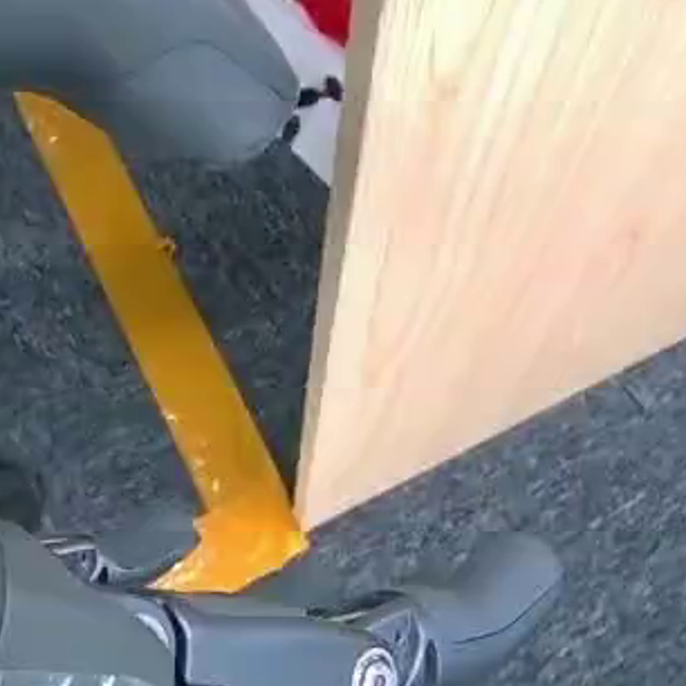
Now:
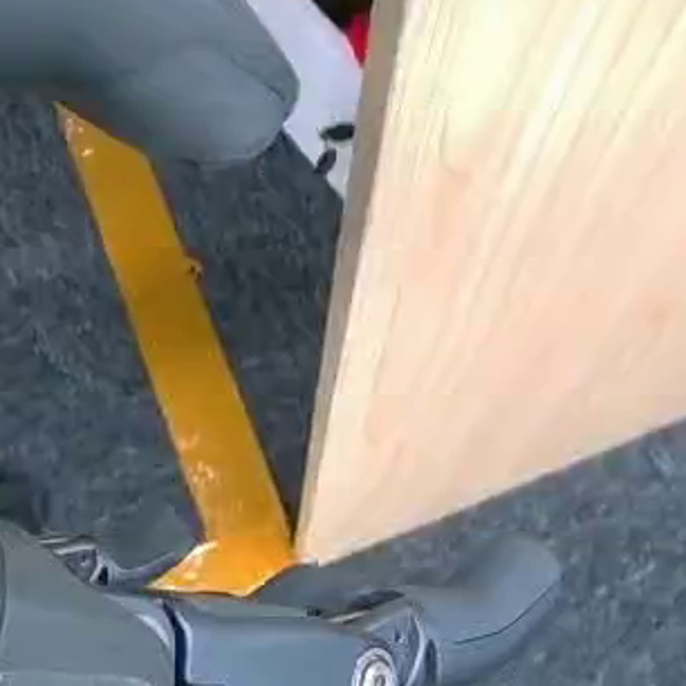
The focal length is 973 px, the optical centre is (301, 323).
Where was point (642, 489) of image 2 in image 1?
[625, 422]
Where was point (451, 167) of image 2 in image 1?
[439, 77]
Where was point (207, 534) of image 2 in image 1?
[204, 505]
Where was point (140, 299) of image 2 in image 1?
[117, 280]
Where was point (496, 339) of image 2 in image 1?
[483, 265]
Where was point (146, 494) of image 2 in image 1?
[141, 469]
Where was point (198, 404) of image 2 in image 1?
[184, 378]
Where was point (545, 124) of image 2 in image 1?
[525, 30]
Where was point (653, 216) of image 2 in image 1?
[625, 128]
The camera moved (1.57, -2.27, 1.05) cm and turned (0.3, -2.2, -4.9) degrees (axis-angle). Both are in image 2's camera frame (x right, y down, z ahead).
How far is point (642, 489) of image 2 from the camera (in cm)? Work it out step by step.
Same point in image 1: (625, 422)
Lens distortion: small
Corrected for the turn = (625, 422) rotated by (-0.3, 2.2, 4.9) degrees = (657, 458)
Shift in y = 458 − 489 = -31 px
Pixels from centre = 458 − 323 = 135 px
Depth = (focal length × move down − pixels from centre × move ahead) / shift = (973 × (-2.27) − 135 × 1.05) / (-31) = (-2208.71 − 141.75) / (-31) = -2350.46 / (-31) = 75.8 cm
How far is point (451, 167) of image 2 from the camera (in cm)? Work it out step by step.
Same point in image 1: (439, 77)
Lens distortion: small
Corrected for the turn = (439, 77) rotated by (-0.3, 2.2, 4.9) degrees = (498, 95)
Shift in y = 95 − 167 = -72 px
Pixels from centre = 95 − 323 = -228 px
Depth = (focal length × move down − pixels from centre × move ahead) / shift = (973 × (-2.27) − (-228) × 1.05) / (-72) = (-2208.71 − (-239.4)) / (-72) = -1969.31 / (-72) = 27.4 cm
